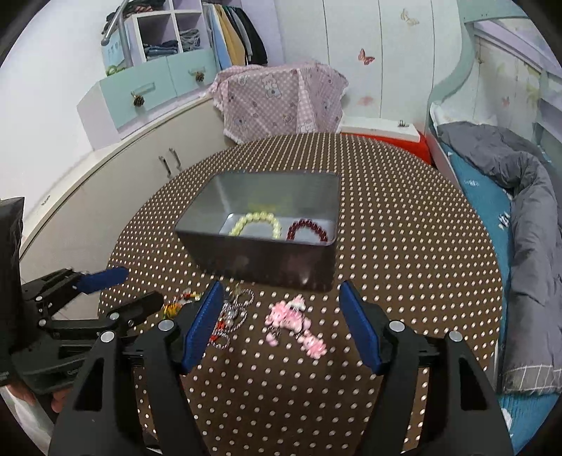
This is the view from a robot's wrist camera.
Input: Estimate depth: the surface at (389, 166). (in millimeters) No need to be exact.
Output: 315 millimetres
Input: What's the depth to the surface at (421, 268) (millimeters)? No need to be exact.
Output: 183 millimetres
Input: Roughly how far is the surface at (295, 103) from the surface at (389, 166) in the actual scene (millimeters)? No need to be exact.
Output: 742 millimetres
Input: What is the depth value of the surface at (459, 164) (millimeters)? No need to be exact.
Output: 782 millimetres
